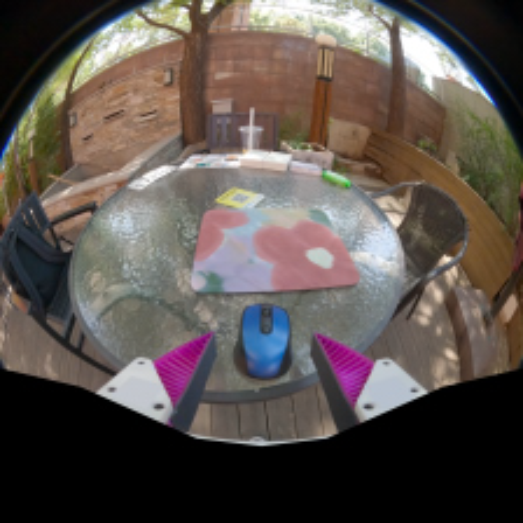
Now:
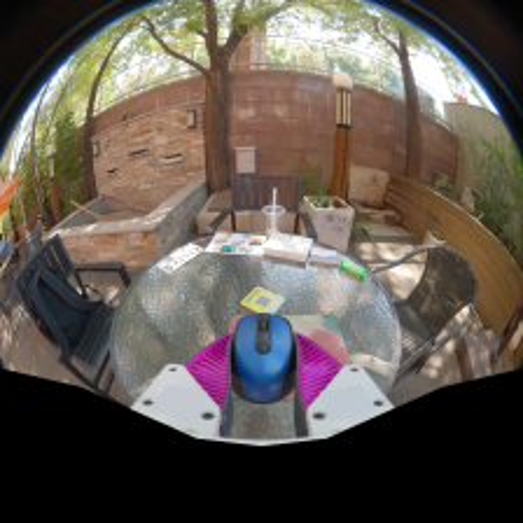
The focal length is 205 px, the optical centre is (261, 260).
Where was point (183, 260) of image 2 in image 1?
[155, 176]
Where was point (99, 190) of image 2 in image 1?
[75, 159]
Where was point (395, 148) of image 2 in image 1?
[377, 106]
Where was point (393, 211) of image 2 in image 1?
[373, 164]
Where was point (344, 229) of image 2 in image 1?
hidden
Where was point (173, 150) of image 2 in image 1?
[149, 108]
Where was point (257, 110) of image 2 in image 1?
[236, 67]
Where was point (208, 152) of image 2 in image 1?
[184, 106]
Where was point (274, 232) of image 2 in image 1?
[251, 150]
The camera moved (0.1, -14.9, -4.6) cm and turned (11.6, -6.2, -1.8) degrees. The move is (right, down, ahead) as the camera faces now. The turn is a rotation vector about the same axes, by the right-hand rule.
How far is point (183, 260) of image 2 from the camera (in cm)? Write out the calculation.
Match in image 1: (155, 176)
Lens distortion: too large to triangulate
Depth ≈ 66.8 cm
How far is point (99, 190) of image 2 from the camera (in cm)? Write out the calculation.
Match in image 1: (75, 159)
Lens distortion: too large to triangulate
Depth ≈ 306.0 cm
